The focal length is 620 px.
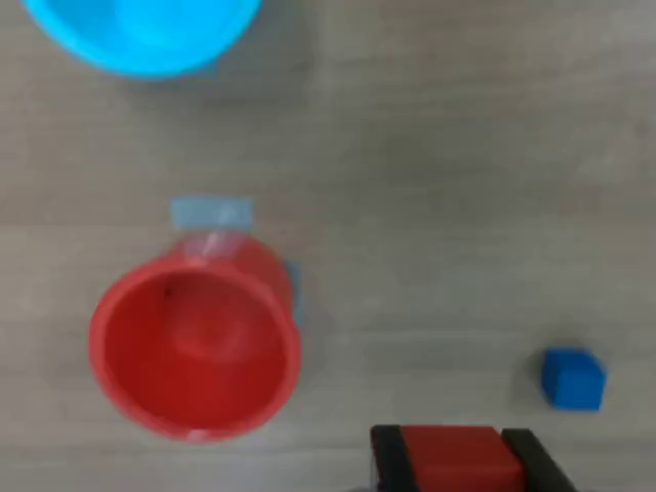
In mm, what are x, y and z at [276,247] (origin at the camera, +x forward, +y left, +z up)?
(346, 28, 0)

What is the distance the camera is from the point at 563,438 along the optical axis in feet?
1.255

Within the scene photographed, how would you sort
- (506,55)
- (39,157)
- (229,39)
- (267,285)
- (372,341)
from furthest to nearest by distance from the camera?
(372,341) > (39,157) > (506,55) > (267,285) > (229,39)

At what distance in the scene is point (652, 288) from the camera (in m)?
0.350

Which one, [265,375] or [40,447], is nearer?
[265,375]

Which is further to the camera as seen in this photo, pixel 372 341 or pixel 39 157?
pixel 372 341

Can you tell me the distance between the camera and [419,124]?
0.323 meters

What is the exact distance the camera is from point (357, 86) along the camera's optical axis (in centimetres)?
31.8

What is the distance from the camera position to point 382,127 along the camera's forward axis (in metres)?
0.324

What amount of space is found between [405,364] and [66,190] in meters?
0.213

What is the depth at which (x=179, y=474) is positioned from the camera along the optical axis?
39.7 cm

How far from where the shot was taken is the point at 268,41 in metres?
0.312

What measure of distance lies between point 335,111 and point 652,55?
0.158 metres

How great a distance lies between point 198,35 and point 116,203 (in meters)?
0.100

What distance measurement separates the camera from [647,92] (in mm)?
317

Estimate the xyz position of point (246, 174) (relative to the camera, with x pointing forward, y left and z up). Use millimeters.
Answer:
(333, 43, 39)

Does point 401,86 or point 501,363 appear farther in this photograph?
point 501,363

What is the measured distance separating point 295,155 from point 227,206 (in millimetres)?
47

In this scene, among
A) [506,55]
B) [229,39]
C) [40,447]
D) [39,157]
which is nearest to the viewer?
[229,39]

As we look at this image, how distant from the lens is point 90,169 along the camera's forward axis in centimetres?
33.4

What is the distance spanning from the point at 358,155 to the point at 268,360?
4.73 inches

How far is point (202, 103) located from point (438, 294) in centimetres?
16.5

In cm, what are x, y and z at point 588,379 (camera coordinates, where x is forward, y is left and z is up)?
(33.9, -14.0, -7.1)
